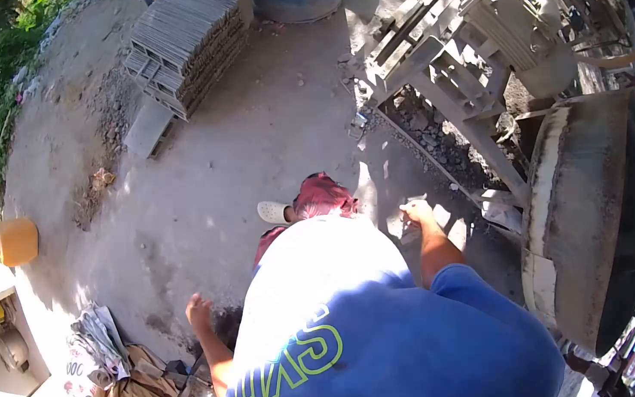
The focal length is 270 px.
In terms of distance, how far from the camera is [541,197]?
76.5cm

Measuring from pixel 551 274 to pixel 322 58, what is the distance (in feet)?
4.95

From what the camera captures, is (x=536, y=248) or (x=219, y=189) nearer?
(x=536, y=248)

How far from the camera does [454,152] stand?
1.35 meters

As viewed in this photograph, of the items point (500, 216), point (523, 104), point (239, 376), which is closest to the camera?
point (239, 376)

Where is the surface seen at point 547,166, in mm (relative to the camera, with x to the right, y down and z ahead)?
(920, -144, 753)

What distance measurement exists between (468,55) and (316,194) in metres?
1.55

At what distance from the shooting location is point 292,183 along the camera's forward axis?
1.31 meters

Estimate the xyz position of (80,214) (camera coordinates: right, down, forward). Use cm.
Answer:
(-165.6, 7.9, 128.9)

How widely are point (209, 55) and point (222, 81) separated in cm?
30.2

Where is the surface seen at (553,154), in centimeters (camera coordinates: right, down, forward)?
(93.9, -19.2, 72.3)

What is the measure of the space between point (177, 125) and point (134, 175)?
1.265 ft

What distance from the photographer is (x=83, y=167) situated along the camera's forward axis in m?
1.27

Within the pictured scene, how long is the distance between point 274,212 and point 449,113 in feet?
2.94

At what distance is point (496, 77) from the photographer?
2.193 feet

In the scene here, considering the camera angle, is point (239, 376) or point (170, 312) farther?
point (170, 312)

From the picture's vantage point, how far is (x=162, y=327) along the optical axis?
4.314 ft

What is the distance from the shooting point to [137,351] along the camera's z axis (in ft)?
3.73

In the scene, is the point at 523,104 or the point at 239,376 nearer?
the point at 239,376

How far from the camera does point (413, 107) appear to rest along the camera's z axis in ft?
4.27

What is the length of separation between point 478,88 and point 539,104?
0.93 m

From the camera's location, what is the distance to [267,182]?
1318mm

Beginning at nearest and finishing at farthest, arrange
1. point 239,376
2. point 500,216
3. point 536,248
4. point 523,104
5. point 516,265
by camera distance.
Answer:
1. point 239,376
2. point 536,248
3. point 500,216
4. point 523,104
5. point 516,265
